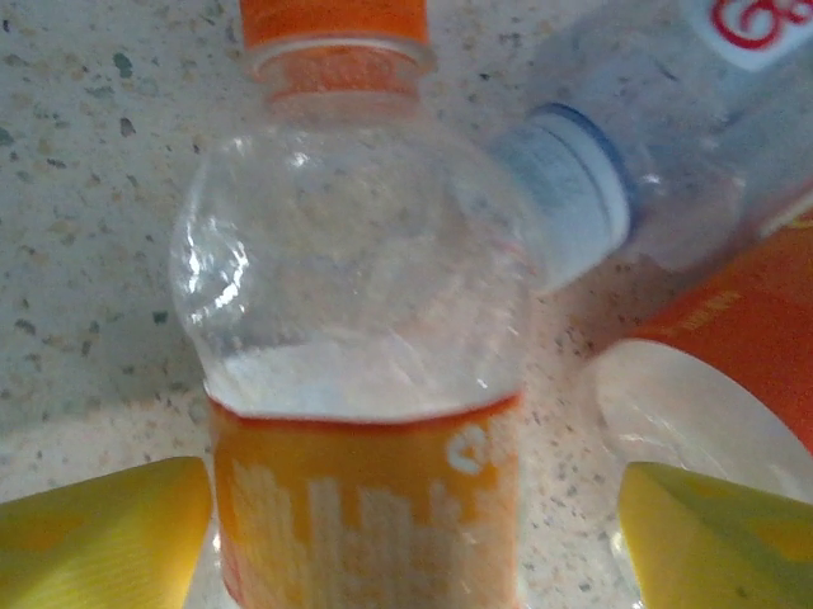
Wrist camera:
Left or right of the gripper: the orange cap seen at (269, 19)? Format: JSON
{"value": "left"}
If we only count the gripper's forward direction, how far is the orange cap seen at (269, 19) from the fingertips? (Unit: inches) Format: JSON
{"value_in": 0.6}
